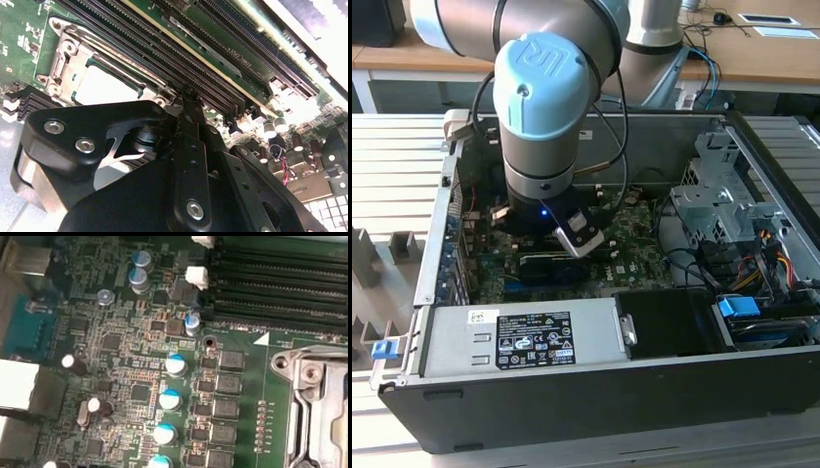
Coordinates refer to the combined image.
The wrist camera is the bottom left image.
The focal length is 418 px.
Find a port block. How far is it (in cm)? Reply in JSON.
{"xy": [0, 385], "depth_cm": 14.6}
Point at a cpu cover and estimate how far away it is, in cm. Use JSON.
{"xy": [323, 438], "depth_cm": 16.6}
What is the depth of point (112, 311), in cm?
18.7
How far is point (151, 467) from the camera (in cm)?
15.9
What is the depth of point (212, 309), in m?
0.176
